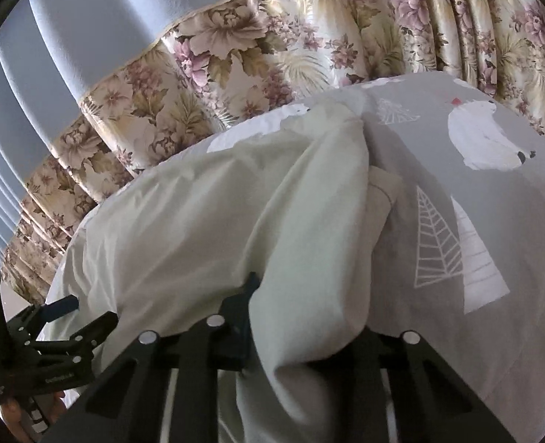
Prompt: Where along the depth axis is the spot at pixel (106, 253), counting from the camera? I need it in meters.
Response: ~0.178 meters.

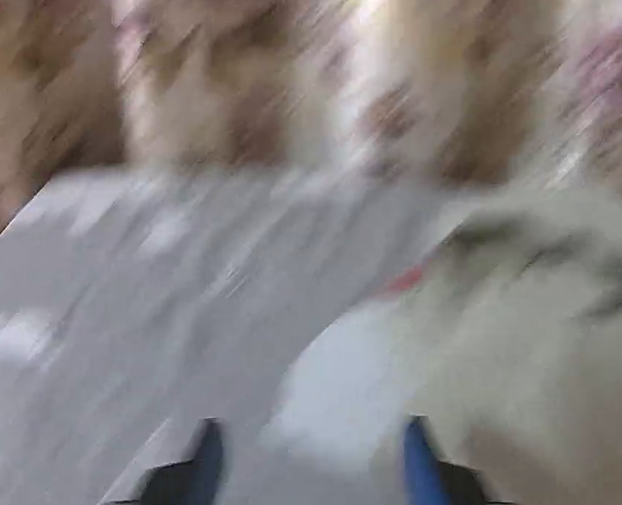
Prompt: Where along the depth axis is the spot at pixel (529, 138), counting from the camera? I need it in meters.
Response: ~0.483 meters.

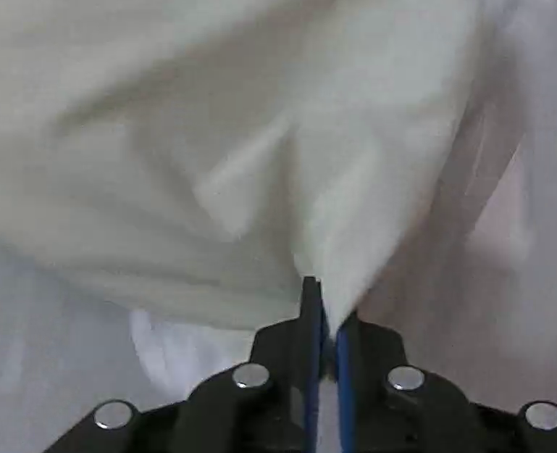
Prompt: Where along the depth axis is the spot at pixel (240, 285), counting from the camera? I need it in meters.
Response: ~0.163 meters.

